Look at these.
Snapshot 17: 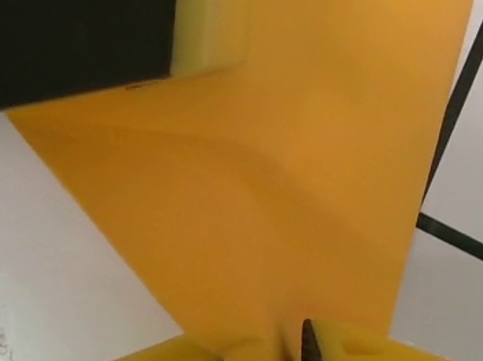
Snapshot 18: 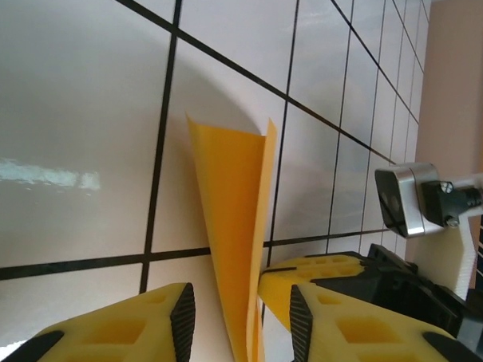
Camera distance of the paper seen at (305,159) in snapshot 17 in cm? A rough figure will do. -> 12
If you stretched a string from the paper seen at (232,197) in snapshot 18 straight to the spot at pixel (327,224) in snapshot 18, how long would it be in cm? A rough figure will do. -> 16
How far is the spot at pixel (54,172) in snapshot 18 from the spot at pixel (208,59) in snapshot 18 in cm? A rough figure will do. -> 9
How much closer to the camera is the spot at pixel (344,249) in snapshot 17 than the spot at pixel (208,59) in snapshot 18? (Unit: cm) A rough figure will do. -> 3
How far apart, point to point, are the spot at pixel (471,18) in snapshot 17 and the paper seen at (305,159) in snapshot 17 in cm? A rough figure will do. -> 6
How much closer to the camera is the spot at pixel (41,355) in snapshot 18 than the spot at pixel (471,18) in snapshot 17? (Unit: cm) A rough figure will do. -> 8
